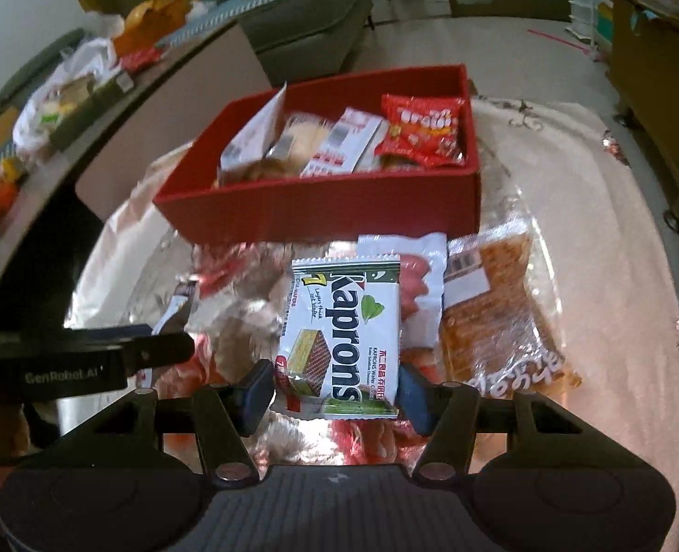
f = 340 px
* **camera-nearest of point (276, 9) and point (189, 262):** Point (189, 262).
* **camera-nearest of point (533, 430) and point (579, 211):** Point (533, 430).
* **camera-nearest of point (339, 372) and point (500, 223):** Point (339, 372).
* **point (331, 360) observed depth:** 139 mm.
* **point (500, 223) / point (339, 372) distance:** 189 mm.
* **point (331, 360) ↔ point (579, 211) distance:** 241 mm.
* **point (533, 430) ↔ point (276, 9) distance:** 981 mm.
